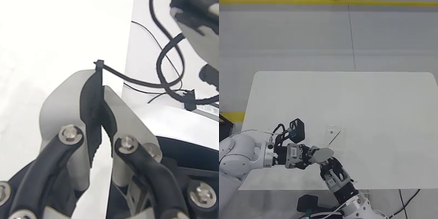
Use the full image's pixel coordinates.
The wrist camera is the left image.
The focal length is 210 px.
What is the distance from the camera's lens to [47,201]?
0.233 ft

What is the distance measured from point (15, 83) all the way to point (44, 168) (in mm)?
247

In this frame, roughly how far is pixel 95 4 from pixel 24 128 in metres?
0.291

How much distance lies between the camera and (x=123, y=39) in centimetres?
41.5

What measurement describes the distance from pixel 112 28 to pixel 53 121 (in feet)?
1.182

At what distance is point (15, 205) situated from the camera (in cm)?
6.5

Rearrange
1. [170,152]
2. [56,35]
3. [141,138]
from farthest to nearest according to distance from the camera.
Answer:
[170,152]
[56,35]
[141,138]

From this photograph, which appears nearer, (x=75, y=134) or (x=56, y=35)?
(x=75, y=134)

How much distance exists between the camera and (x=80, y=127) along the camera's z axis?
0.298 ft

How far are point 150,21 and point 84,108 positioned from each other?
170.7cm

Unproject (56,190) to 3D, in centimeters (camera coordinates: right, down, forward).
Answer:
(-1.9, 2.9, 7.9)

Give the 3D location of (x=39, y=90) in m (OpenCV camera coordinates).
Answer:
(-0.101, -0.028, 0.302)

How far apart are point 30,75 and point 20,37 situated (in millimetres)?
66

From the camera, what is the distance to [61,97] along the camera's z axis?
9.8 centimetres

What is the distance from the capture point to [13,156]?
259mm

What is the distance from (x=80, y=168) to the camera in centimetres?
9.1

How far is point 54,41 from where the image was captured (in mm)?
340

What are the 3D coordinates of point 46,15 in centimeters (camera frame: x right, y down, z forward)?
(-11.1, -16.5, 34.9)

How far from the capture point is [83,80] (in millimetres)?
103

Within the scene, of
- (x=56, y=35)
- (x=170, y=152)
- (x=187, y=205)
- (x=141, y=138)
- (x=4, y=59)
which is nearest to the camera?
(x=187, y=205)

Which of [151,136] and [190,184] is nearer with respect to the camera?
[190,184]

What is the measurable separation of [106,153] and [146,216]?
25.3 cm
